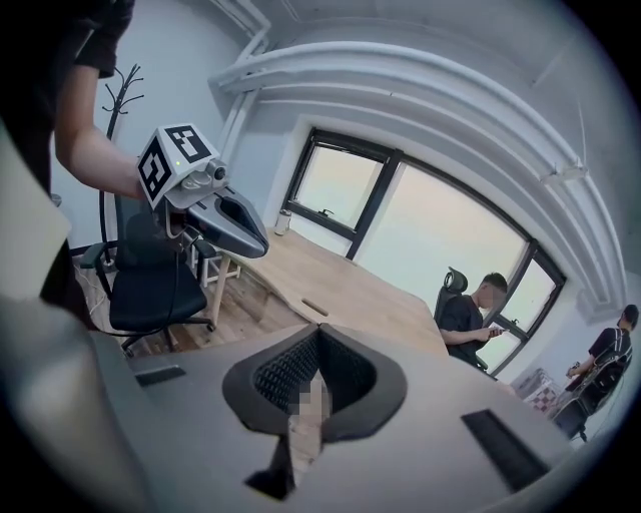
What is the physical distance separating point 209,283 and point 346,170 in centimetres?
172.8

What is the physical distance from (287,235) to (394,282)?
1.084 m

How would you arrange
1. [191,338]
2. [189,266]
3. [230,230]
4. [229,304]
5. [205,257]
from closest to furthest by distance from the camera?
1. [230,230]
2. [205,257]
3. [191,338]
4. [229,304]
5. [189,266]

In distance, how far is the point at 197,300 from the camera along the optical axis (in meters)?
0.621

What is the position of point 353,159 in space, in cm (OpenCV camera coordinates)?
(30.1, -90.4, 131.7)

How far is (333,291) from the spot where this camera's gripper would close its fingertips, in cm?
62.5

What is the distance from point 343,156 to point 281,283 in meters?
1.355

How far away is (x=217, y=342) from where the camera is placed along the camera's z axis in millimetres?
866

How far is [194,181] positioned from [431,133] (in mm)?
1369

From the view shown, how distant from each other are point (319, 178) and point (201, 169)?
150.7cm

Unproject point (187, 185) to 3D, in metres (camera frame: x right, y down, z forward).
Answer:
(-0.154, -0.077, 0.131)

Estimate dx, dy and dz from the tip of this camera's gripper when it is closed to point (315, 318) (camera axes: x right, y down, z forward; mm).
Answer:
(-14, 180, 408)

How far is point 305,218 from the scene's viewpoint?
1.589 meters

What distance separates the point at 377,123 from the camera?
0.896 m

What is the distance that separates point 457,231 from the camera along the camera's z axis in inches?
43.13

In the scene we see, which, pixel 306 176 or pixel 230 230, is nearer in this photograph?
pixel 230 230

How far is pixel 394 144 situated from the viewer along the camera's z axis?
103.1 cm

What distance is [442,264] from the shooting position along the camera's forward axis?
46.86 inches

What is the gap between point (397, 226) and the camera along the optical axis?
1293 millimetres

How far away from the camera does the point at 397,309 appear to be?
30.58 inches

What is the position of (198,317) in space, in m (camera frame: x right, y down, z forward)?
(-0.967, 0.505, 0.942)

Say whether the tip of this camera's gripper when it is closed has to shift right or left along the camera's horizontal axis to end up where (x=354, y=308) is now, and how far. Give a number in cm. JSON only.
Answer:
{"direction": "right", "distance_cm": 15.2}

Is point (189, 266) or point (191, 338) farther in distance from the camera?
point (189, 266)

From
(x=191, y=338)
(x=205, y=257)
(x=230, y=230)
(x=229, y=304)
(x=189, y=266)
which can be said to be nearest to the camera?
(x=230, y=230)

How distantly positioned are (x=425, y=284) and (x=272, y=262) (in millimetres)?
1372

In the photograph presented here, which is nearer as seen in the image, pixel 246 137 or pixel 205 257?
pixel 205 257

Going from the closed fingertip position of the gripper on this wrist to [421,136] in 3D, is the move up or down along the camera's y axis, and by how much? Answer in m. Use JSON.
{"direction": "up", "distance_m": 0.885}
